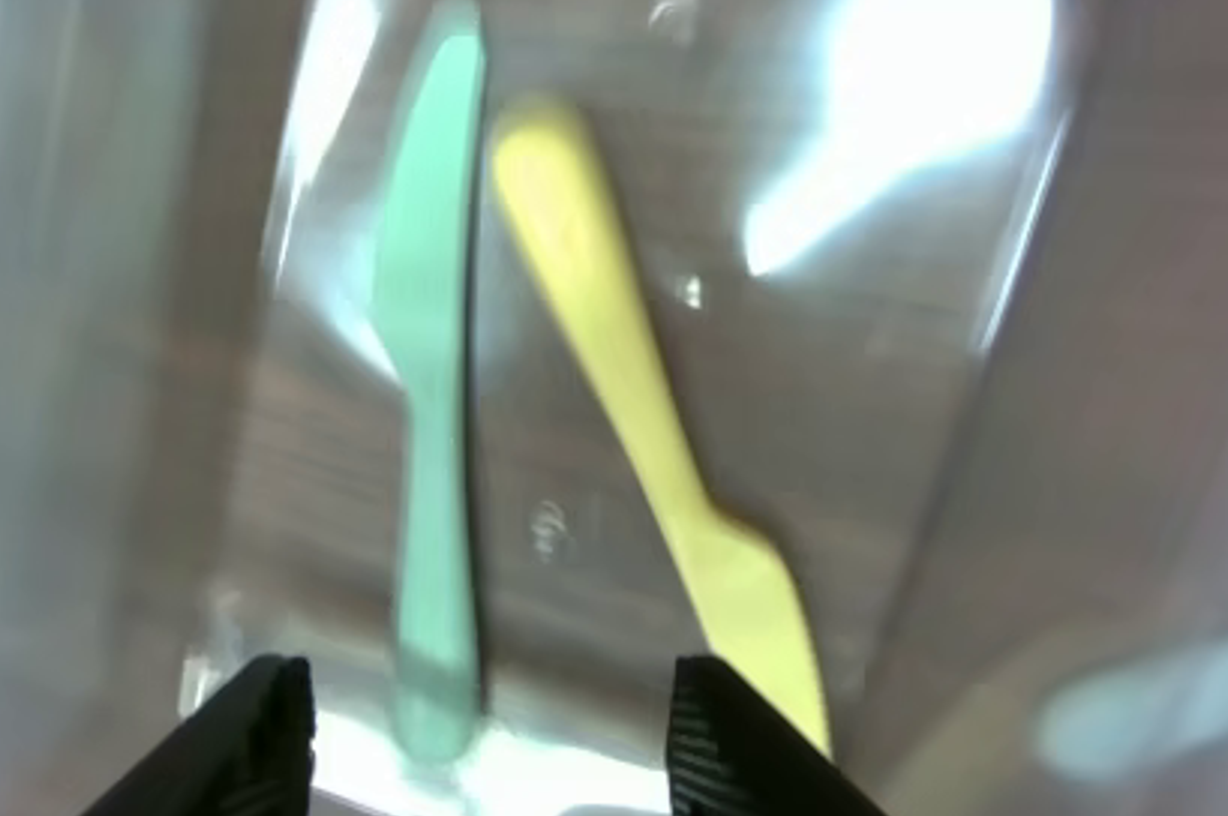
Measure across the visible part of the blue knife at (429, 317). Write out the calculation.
True size: about 17.7 cm
Opposite edges: (429, 49), (429, 769)
Size in the image = 769 - 49 = 720 px
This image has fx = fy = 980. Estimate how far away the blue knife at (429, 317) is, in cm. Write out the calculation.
Depth = focal length * true size / size in the image = 980 * 17.7 / 720 = 24.1 cm
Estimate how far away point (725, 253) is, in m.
0.216
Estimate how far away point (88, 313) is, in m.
0.249
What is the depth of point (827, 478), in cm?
21.9
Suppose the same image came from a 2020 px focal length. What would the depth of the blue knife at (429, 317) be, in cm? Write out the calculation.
Depth = focal length * true size / size in the image = 2020 * 17.7 / 720 = 49.7 cm
